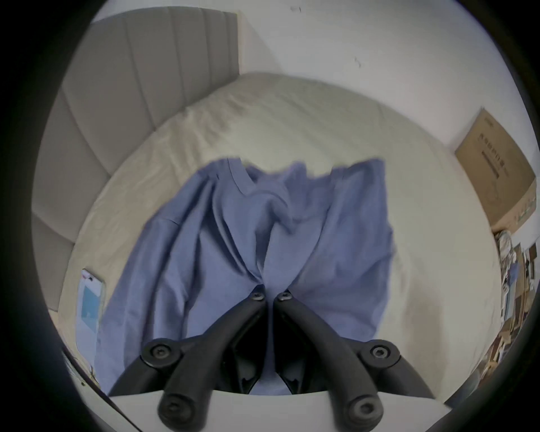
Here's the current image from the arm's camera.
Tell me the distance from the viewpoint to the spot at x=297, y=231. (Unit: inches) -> It's about 6.4 inches away.
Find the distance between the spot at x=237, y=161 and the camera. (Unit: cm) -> It's 20.3 centimetres away.
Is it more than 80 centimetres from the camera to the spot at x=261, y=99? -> No
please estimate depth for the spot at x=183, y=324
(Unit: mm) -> The spot at x=183, y=324 sits about 121 millimetres away.
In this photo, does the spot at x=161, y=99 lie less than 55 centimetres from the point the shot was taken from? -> Yes
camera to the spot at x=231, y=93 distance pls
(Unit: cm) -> I'd say 38.9 centimetres.
